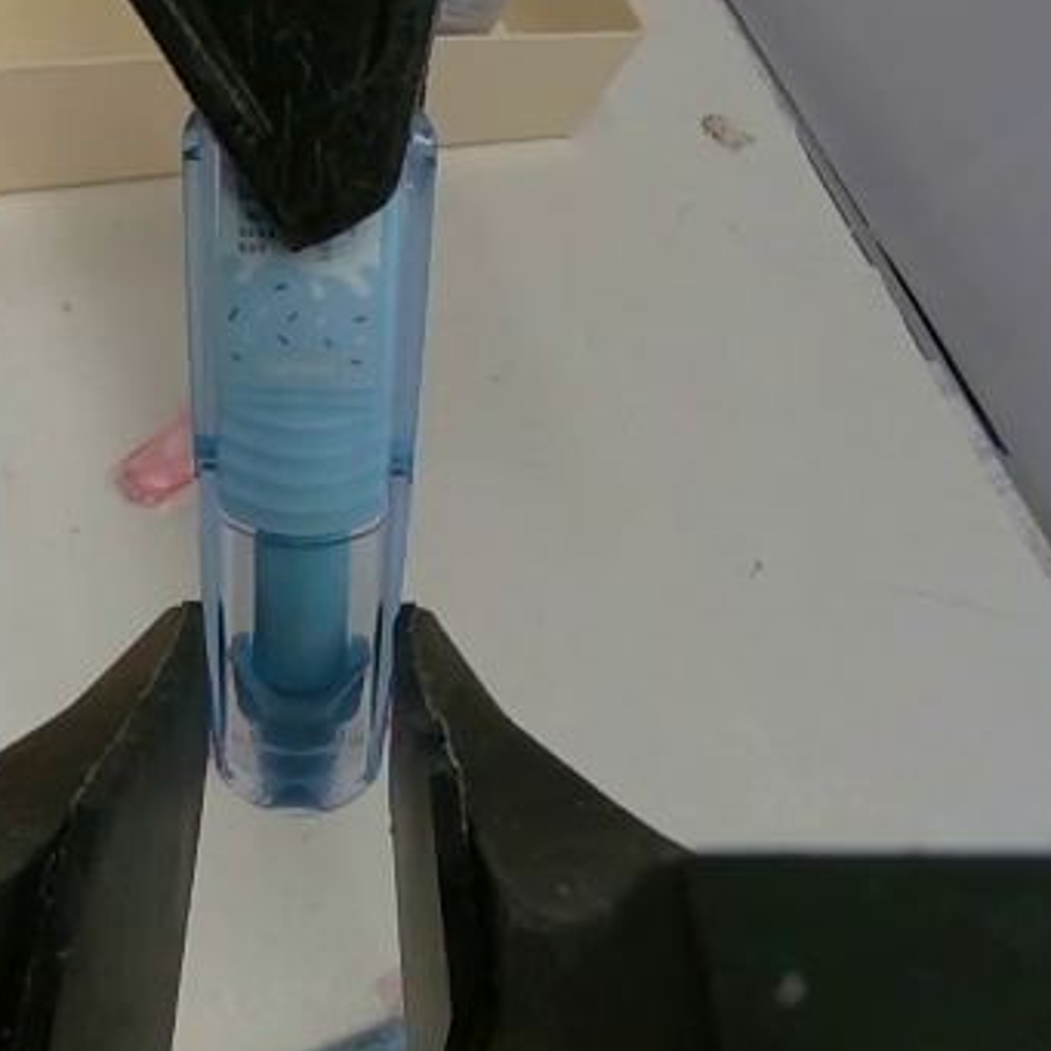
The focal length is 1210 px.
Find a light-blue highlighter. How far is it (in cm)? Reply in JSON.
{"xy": [306, 343], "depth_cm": 12.8}
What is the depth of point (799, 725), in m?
0.494
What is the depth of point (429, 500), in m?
0.483
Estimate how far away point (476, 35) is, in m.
0.555
